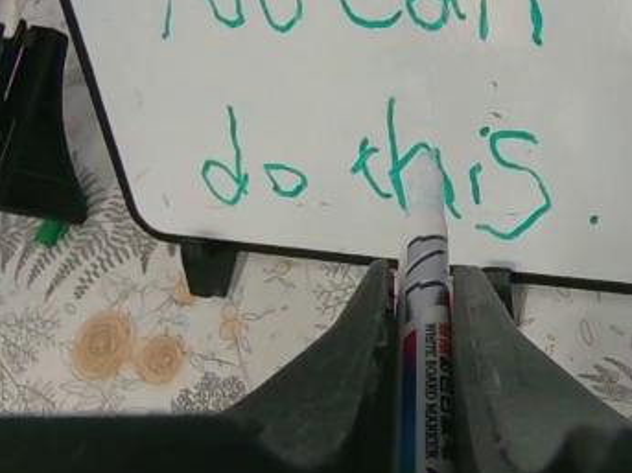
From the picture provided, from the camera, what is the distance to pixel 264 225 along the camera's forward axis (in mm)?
406

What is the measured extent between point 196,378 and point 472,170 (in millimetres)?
191

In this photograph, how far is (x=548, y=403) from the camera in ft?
0.267

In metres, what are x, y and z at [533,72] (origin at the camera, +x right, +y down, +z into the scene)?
(0.084, -0.064, 0.298)

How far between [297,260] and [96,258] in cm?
13.2

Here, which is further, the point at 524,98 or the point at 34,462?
the point at 524,98

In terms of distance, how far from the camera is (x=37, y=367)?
0.482 m

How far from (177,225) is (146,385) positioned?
0.087 metres

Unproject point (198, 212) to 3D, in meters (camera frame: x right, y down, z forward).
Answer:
(-0.059, -0.013, 0.421)

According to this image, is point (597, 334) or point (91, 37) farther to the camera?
point (91, 37)

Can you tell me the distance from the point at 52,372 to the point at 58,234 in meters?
0.087

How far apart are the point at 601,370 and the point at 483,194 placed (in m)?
0.097

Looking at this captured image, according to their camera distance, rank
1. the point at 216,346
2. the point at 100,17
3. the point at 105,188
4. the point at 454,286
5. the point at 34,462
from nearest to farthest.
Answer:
the point at 34,462
the point at 454,286
the point at 100,17
the point at 216,346
the point at 105,188

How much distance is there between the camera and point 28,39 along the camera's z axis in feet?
1.403

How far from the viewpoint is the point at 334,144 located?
0.359m

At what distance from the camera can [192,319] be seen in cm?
45.0

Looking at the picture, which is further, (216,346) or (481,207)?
(216,346)

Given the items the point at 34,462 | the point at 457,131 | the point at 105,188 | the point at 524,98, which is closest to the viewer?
the point at 34,462

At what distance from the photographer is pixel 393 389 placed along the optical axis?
115 mm

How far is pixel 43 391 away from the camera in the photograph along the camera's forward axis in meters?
0.473

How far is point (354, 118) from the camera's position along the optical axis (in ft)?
1.135

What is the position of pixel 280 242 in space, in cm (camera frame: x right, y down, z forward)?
(-1.6, 0.2, 40.8)

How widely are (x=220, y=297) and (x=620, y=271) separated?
20.7 cm
